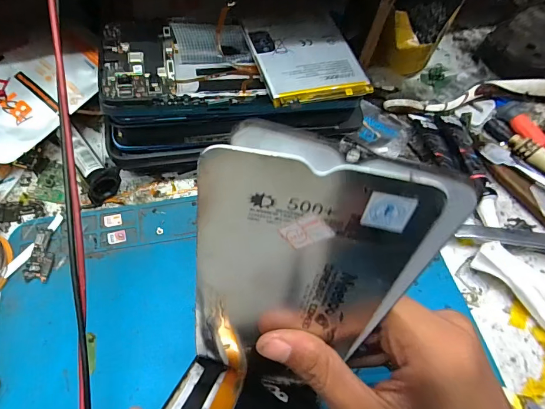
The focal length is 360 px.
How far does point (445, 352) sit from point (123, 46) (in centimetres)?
23.0

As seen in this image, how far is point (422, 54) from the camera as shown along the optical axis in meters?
0.326

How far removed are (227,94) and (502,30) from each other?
27.2cm

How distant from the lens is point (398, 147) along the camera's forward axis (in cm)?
30.8

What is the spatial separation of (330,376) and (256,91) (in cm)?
15.8

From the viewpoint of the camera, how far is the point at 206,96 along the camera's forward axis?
8.33 inches

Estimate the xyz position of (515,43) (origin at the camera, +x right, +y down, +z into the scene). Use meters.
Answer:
(0.209, -0.140, 0.359)

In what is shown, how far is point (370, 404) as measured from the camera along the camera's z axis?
14.7 centimetres

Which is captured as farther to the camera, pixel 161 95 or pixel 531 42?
pixel 531 42

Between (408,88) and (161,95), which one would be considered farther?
(408,88)

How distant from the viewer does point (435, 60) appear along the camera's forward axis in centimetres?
37.2

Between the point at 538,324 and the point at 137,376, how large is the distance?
0.827ft

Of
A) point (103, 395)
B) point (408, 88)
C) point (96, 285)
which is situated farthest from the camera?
point (408, 88)

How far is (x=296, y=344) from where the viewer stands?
0.494 ft

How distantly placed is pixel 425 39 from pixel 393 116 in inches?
2.63

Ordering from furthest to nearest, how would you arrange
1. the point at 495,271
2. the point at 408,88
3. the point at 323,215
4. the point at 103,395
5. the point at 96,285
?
the point at 408,88, the point at 495,271, the point at 96,285, the point at 103,395, the point at 323,215

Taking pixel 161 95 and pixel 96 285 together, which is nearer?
pixel 161 95

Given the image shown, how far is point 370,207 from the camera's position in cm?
11.0

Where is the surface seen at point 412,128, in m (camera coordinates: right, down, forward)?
(0.110, -0.060, 0.315)

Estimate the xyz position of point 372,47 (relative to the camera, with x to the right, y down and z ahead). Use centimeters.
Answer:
(7.9, -12.9, 32.0)

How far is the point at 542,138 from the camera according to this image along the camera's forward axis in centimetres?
31.3

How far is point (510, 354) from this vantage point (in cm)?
23.7

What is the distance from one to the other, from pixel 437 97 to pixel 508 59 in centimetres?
7.0
